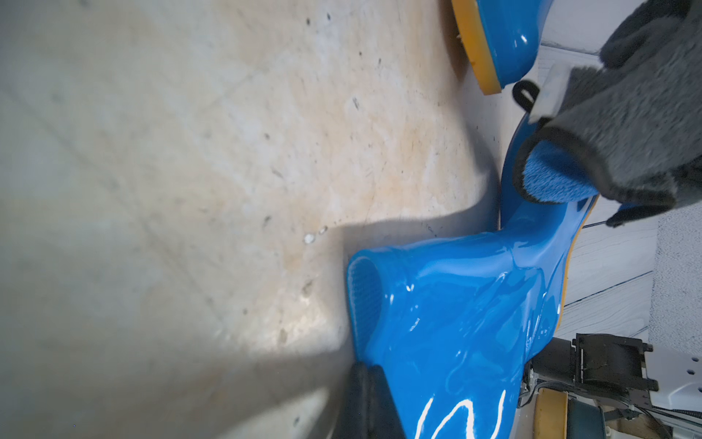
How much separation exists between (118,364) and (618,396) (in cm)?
50.7

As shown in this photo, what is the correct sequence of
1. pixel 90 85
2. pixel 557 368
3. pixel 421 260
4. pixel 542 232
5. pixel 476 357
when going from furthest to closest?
pixel 557 368 → pixel 542 232 → pixel 476 357 → pixel 421 260 → pixel 90 85

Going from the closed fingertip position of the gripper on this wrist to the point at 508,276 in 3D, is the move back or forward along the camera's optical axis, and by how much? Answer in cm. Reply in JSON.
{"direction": "forward", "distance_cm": 4.3}

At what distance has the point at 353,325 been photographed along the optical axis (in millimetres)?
88

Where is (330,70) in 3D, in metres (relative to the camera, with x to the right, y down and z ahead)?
(-0.008, -0.048, 0.079)

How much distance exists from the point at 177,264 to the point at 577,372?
500 millimetres

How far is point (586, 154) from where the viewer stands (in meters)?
0.111

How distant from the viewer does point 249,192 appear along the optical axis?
6.1 cm

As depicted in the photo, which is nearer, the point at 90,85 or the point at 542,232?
the point at 90,85

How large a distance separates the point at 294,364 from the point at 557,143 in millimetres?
143

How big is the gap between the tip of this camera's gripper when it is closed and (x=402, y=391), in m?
0.020

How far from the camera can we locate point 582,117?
11.1cm

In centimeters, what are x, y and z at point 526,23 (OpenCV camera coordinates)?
(9.1, -10.3, 13.2)

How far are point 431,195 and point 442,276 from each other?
5.4cm

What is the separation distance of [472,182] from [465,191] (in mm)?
19

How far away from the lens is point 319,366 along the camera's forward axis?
0.262 ft

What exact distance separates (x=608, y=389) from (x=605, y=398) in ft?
0.044

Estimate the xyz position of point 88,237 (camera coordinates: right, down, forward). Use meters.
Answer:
(-0.045, 0.001, 0.041)

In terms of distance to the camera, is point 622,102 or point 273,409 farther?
point 622,102

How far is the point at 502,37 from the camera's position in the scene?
0.132 metres

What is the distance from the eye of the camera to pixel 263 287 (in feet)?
0.211

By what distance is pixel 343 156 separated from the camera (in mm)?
85

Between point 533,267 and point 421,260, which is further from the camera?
point 533,267

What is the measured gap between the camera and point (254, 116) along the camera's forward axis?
6.1 cm

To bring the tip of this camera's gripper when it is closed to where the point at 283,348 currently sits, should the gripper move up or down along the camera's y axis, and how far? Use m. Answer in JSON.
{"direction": "up", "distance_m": 0.018}

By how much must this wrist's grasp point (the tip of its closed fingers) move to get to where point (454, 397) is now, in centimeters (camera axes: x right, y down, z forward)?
(4.7, 2.6, 2.4)

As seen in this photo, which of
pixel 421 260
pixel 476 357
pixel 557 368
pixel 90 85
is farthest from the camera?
pixel 557 368
